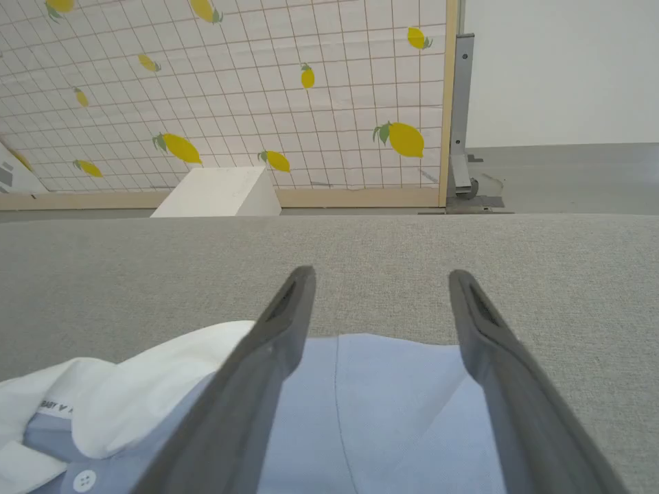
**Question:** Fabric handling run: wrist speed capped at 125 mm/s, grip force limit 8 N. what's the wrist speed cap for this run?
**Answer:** The wrist speed cap is 125 mm/s.

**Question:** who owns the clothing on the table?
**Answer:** can't tell from a photo

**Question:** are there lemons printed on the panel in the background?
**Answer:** Yes, the gridded panel has yellow lemons on it.

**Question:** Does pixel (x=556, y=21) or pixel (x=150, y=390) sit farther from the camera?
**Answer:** Pixel (x=556, y=21).

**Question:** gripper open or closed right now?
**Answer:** It's open, with a clear gap between the two fingers.

